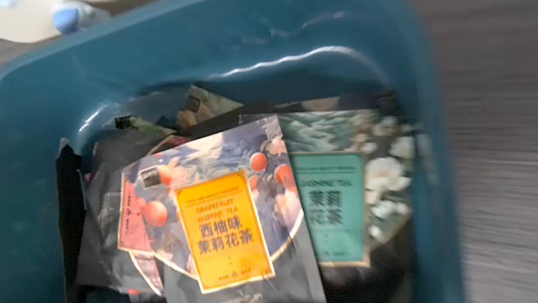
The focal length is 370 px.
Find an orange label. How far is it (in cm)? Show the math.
Position in the image: (227, 244)
Edges: (188, 243), (258, 222)
Size in pixels = √((258 - 188)² + (243 - 222)²) = 73 px
Real size ≈ 3.6 cm
Distance from the camera = focal length × real size / size in pixels = 370 × 3.6 / 73 = 18.2 cm
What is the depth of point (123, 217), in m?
0.187
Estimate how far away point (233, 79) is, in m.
0.211
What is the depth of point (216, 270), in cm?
17.4
